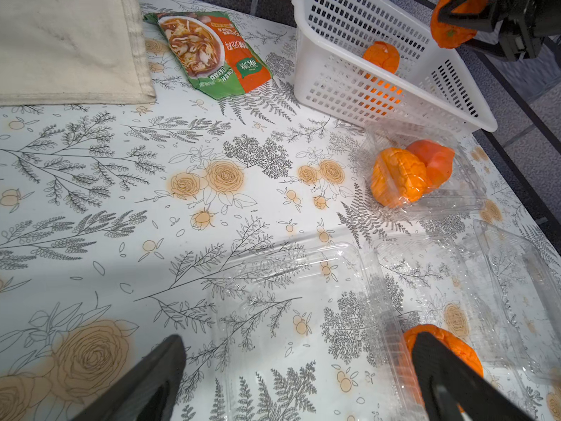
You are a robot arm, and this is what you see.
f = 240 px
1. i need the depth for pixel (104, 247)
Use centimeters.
Its depth is about 20 centimeters.
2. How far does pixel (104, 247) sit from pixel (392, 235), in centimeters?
That's roughly 31 centimeters.
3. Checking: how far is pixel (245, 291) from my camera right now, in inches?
Somewhere near 9 inches.
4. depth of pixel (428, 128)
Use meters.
Roughly 0.34 meters.
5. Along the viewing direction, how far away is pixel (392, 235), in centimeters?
Roughly 31 centimeters.
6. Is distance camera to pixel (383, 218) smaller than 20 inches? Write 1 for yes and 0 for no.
1
